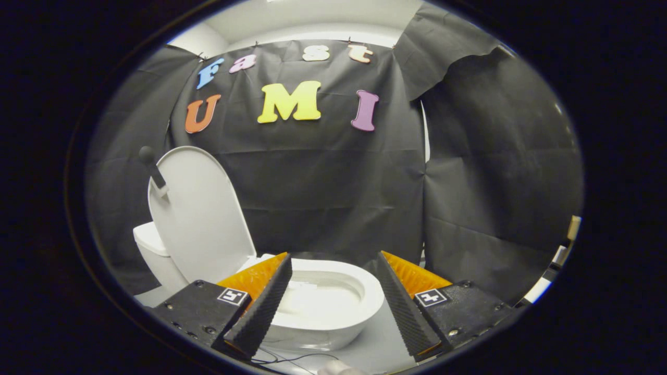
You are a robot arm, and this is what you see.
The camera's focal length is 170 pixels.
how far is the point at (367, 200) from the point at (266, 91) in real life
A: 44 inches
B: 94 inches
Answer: A
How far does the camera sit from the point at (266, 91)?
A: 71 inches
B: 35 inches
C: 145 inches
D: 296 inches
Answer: B
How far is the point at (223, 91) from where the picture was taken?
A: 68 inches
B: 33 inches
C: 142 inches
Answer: B
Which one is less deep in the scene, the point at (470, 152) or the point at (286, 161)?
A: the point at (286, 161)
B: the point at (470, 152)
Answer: B
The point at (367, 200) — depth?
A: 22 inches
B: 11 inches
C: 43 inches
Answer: C
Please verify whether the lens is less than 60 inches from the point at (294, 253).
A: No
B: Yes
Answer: B
